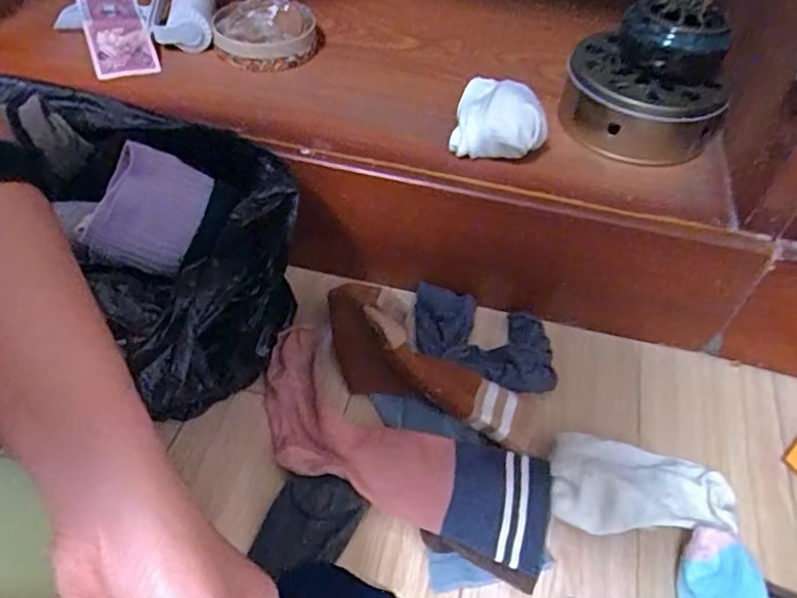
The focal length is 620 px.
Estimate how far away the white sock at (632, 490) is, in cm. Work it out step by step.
Opposite edges: (551, 476), (737, 518)
Physical size ~ 14.6 cm
Size in the image = sqrt((737 - 551)**2 + (518 - 476)**2) = 191 px
Distance = focal length * physical size / size in the image = 620 * 14.6 / 191 = 47.4 cm
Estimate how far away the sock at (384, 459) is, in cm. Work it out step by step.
Opposite edges: (265, 376), (546, 536)
Physical size ~ 25.3 cm
Size in the image = sqrt((546 - 265)**2 + (536 - 376)**2) = 323 px
Distance = focal length * physical size / size in the image = 620 * 25.3 / 323 = 48.6 cm
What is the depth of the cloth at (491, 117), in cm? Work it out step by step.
Opposite edges: (451, 133), (548, 133)
Physical size ~ 8.5 cm
Size in the image = 548 - 451 = 97 px
Distance = focal length * physical size / size in the image = 620 * 8.5 / 97 = 54.3 cm
